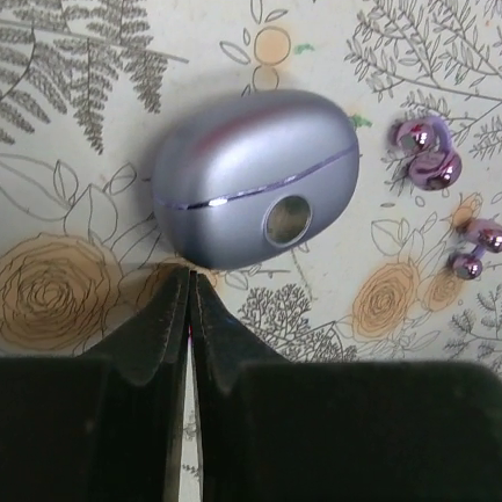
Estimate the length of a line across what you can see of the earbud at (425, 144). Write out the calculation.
Physical span ≈ 2.7 cm
Endpoints: (416, 120), (442, 188)
Span in the image = √((442 − 416)² + (188 − 120)²) = 73 px
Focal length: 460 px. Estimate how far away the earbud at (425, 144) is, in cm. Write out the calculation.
Depth = focal length × physical span ÷ span in the image = 460 × 2.7 ÷ 73 = 17.0 cm
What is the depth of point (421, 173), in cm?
17.2
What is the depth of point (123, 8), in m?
0.114
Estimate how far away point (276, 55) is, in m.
0.137
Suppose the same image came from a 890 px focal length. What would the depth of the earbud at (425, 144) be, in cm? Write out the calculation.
Depth = focal length × physical span ÷ span in the image = 890 × 2.7 ÷ 73 = 32.9 cm
